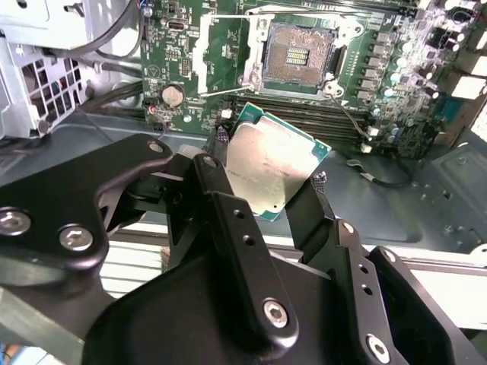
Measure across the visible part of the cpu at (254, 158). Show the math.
Real size ~ 4.4 cm
Edges: (228, 144), (302, 185)
Apparent size = sqrt((302 - 228)**2 + (185 - 144)**2) = 85 px
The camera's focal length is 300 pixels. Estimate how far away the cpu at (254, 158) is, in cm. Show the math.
Distance from the camera = focal length * real size / apparent size = 300 * 4.4 / 85 = 15.5 cm
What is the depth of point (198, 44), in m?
0.269
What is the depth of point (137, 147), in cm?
10.2
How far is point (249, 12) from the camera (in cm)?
25.3
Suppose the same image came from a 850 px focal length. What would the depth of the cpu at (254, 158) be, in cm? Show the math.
Distance from the camera = focal length * real size / apparent size = 850 * 4.4 / 85 = 44.0 cm
